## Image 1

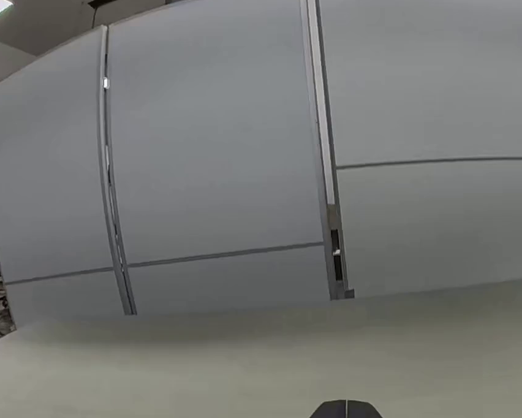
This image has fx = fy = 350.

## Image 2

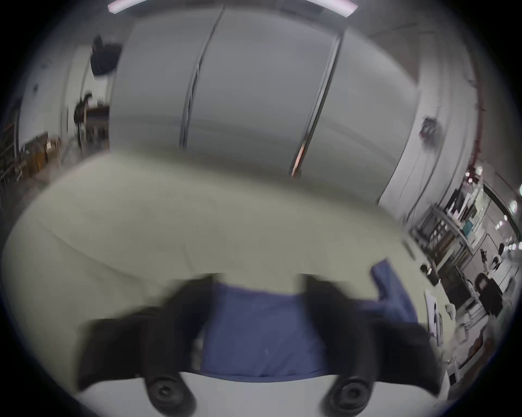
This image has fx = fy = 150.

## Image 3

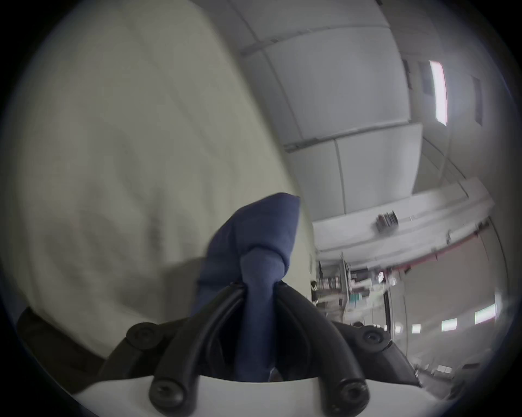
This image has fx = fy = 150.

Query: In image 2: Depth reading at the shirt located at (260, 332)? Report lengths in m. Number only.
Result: 0.17
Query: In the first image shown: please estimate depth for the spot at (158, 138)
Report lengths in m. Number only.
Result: 1.56
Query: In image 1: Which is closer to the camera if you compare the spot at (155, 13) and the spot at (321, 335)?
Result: spot at (321, 335)
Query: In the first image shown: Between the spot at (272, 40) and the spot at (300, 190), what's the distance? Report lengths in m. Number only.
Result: 0.69
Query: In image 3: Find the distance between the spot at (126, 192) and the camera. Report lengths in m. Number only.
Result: 0.15
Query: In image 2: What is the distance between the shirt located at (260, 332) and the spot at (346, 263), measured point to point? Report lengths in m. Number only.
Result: 0.33
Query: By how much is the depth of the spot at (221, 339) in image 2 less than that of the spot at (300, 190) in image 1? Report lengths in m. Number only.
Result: 1.30
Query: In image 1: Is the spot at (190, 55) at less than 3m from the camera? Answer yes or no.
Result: yes
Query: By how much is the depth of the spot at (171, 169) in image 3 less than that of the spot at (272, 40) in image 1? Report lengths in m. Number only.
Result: 1.24
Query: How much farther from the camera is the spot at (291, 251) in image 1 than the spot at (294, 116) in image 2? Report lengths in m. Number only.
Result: 0.38
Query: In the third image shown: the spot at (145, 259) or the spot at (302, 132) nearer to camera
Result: spot at (145, 259)
